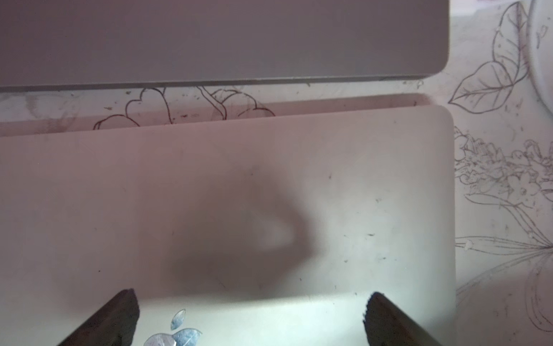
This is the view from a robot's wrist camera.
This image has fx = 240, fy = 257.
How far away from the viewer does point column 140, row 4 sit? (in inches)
4.0 inches.

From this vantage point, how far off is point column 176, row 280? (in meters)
0.113 meters.

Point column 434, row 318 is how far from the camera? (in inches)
5.6 inches.

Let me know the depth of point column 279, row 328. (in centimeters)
12.4 centimeters.

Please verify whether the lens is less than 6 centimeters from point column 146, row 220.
No.

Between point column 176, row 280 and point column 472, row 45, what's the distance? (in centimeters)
19.9 centimeters.

